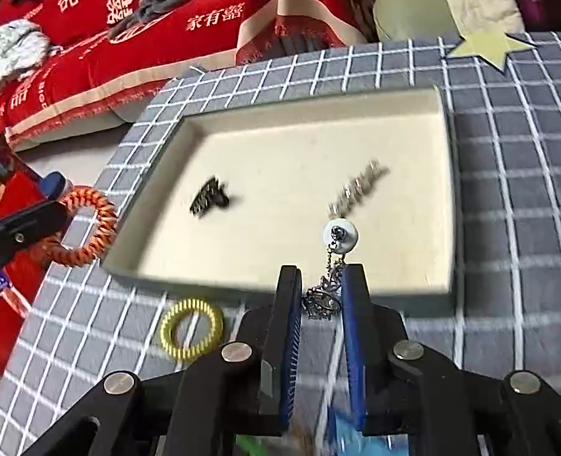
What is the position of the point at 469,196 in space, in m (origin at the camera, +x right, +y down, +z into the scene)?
(0.149, -0.023, 0.278)

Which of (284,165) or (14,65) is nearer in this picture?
(284,165)

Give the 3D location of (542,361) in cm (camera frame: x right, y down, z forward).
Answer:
(15.7, 8.9, 18.7)

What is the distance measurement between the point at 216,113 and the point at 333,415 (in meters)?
0.336

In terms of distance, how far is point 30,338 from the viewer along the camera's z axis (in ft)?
1.159

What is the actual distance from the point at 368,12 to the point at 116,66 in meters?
0.913

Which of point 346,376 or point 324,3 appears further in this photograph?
point 324,3

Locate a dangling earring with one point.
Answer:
(333,274)

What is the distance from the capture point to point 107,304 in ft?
1.129

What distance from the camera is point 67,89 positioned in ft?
4.536

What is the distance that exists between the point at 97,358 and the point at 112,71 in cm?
125.5

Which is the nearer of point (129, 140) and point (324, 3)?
point (129, 140)

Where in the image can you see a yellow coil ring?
[191,328]

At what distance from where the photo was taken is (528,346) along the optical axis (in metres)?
0.197

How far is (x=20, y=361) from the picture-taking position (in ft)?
1.110

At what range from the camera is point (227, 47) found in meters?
1.040

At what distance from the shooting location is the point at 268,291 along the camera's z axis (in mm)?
256

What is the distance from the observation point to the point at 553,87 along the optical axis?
1.012ft

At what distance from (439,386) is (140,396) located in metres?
0.057
